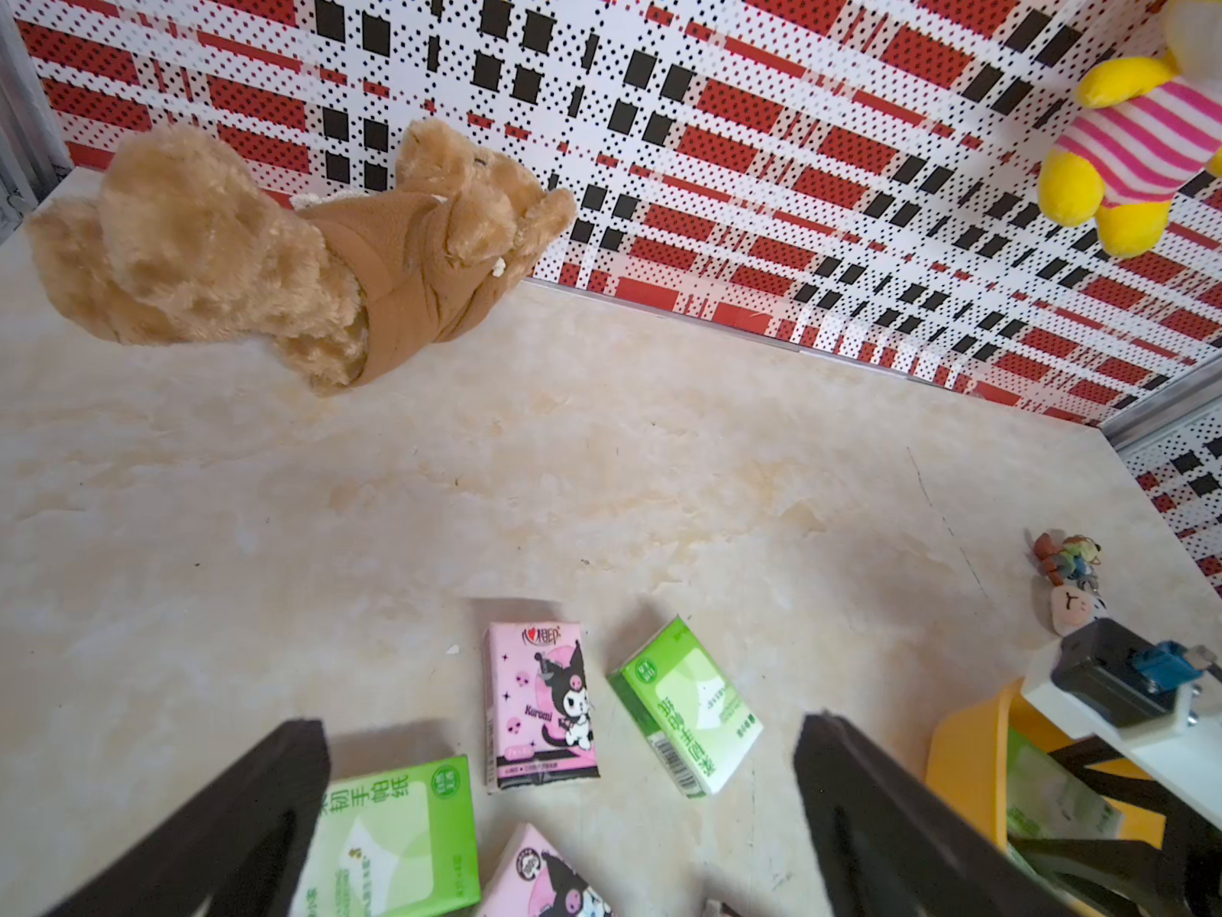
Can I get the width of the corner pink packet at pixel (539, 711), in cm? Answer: Approximately 5.3 cm
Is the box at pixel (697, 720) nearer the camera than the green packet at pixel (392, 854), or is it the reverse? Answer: The green packet
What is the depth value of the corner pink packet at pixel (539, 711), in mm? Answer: Approximately 257 mm
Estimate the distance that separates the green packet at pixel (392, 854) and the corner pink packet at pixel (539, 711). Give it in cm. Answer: Approximately 8.2 cm
